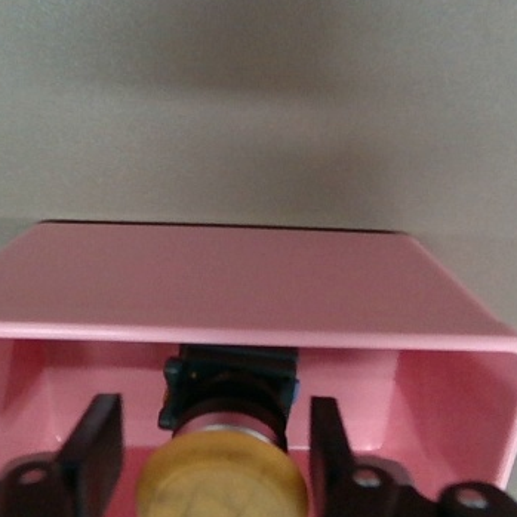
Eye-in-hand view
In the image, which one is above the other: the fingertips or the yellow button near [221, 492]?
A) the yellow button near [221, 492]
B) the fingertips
B
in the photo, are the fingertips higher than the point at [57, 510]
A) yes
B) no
A
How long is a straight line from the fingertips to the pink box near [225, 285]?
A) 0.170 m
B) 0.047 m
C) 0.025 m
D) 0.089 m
B
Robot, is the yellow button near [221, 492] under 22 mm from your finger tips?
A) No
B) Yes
A
